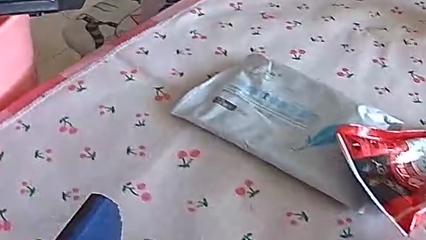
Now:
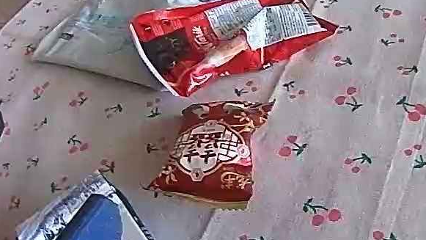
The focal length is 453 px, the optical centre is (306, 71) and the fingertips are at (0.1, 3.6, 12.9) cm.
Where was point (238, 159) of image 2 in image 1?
out of view
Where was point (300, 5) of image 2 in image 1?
out of view
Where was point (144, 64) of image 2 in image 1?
[356, 185]
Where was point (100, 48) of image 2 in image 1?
[276, 137]
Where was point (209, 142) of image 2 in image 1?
out of view
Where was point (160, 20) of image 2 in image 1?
[366, 139]
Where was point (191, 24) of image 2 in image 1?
[395, 152]
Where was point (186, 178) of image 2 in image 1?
out of view
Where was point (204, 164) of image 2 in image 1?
out of view
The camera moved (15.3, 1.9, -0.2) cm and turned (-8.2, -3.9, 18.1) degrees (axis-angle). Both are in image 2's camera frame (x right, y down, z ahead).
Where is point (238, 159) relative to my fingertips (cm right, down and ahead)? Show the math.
In image 1: out of view, so can't triangulate
Estimated depth ≈ 20.0 cm
Right of the camera = (x − centre x) × depth ÷ focal length = (238 − 306) × 20.0 ÷ 453 = -3.0 cm
Down from the camera = (y − centre y) × depth ÷ focal length = (159 − 71) × 20.0 ÷ 453 = 3.9 cm
Offset = (right, down, depth) − fingertips = (-3.0, 3.9, 20.0) − (0.1, 3.6, 12.9) = (-3.1, 0.3, 7.1) cm
Is that point where the fingertips would close? no
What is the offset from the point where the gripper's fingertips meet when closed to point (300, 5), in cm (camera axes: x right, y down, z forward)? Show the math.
In image 1: out of view, so can't triangulate
Estimated depth ≈ 28.1 cm
Right of the camera = (x − centre x) × depth ÷ focal length = (300 − 306) × 28.1 ÷ 453 = -0.4 cm
Down from the camera = (y − centre y) × depth ÷ focal length = (5 − 71) × 28.1 ÷ 453 = -4.1 cm
Offset = (right, down, depth) − fingertips = (-0.4, -4.1, 28.1) − (0.1, 3.6, 12.9) = (-0.5, -7.7, 15.2) cm
Is that point where the fingertips would close? no
